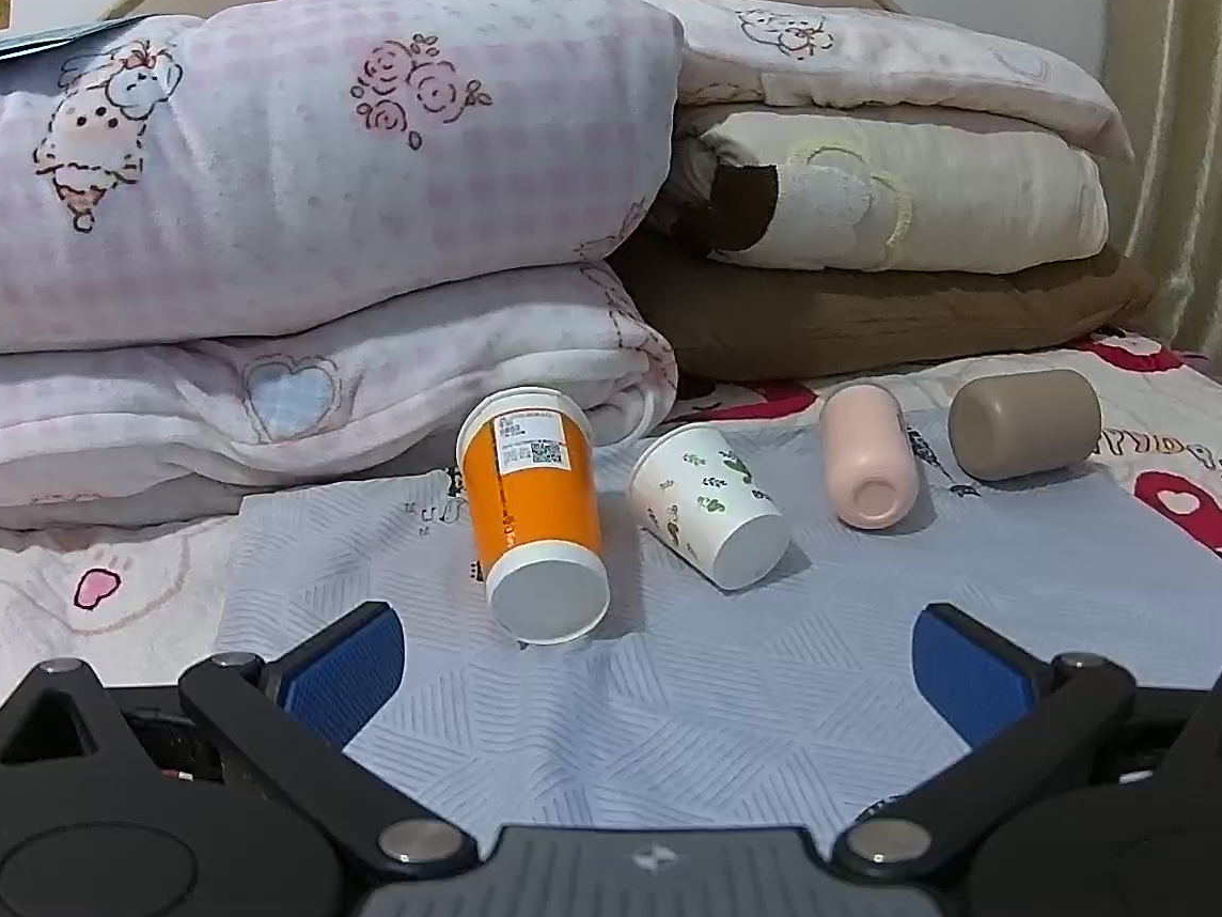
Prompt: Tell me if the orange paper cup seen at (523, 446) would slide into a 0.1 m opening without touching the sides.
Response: Yes.

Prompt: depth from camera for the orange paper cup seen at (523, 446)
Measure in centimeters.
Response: 43.3 cm from the camera.

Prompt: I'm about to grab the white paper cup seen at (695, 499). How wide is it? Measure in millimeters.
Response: I'd put it at 64 mm.

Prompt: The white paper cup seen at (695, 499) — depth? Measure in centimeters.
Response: About 43.8 cm.

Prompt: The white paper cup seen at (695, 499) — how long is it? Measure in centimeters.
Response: I'd say 10.0 cm.

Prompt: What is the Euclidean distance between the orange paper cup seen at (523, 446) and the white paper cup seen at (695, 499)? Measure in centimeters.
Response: The distance is about 9.9 cm.

